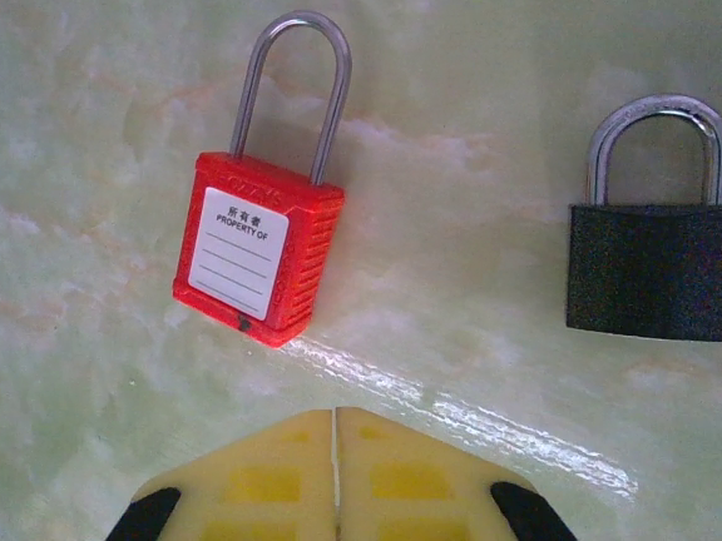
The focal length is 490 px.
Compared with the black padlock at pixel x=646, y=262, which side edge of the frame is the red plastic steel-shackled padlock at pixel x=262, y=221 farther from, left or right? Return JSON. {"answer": "right"}
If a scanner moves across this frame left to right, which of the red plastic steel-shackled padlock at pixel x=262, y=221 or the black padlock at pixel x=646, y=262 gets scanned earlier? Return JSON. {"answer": "the red plastic steel-shackled padlock"}
